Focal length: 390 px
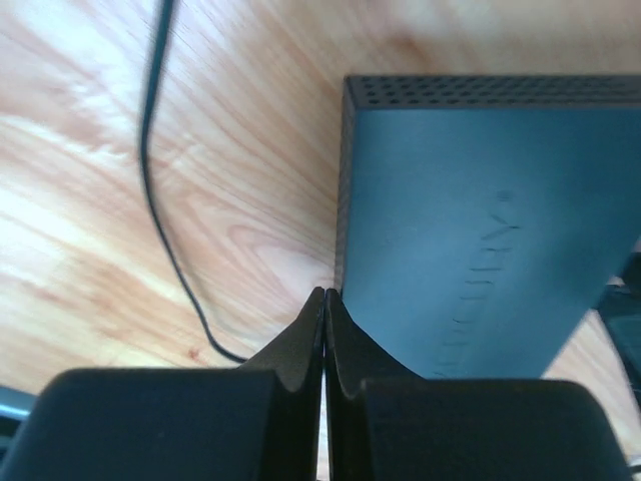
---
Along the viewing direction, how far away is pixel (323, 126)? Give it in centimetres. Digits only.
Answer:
11.9
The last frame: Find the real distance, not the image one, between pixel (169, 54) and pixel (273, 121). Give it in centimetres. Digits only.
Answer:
3.2
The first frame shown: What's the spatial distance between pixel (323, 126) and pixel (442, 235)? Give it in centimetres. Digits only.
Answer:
4.9
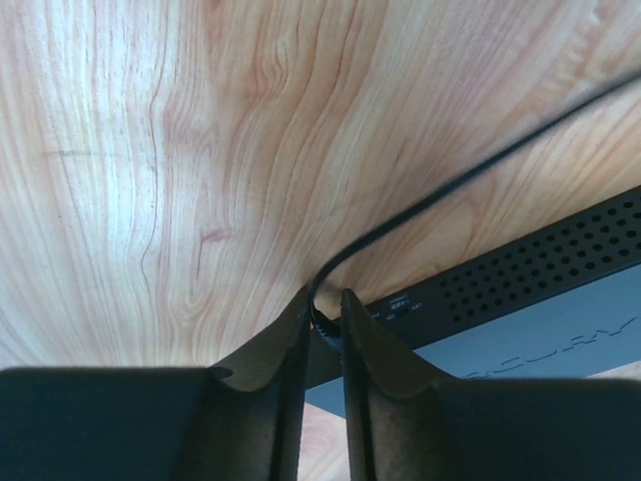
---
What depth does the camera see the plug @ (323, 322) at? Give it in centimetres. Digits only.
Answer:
14.8
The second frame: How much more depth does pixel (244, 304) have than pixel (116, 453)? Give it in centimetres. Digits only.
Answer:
12.0
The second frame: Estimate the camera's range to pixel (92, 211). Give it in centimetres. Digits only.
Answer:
10.6
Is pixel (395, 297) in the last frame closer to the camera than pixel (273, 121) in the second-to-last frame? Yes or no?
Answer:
no
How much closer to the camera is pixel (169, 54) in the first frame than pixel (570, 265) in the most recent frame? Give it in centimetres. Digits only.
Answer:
2.5
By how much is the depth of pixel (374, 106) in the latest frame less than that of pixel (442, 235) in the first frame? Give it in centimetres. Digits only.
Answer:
2.3
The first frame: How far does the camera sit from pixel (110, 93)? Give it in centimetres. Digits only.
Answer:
10.8
